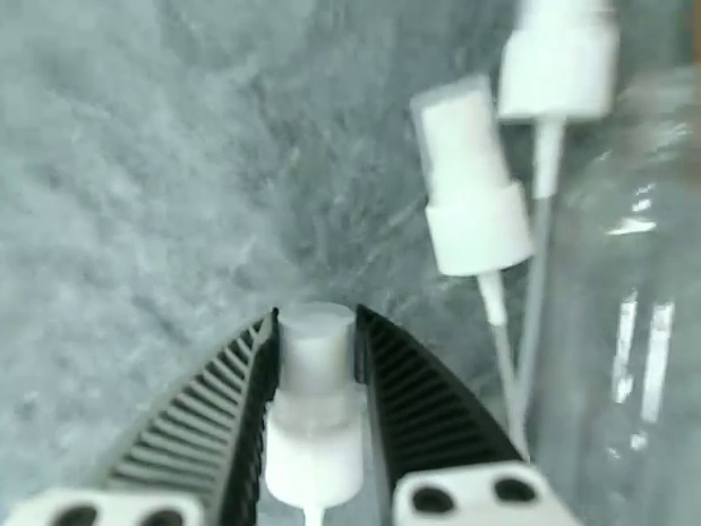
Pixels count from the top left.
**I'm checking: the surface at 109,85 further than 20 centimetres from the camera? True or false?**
false

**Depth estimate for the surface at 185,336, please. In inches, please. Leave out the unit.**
5.8

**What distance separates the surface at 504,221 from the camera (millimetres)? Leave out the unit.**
117

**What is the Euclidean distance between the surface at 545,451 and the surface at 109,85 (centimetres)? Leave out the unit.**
15.7

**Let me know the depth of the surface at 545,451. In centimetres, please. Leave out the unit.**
15.2

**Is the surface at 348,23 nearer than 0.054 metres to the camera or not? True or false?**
false

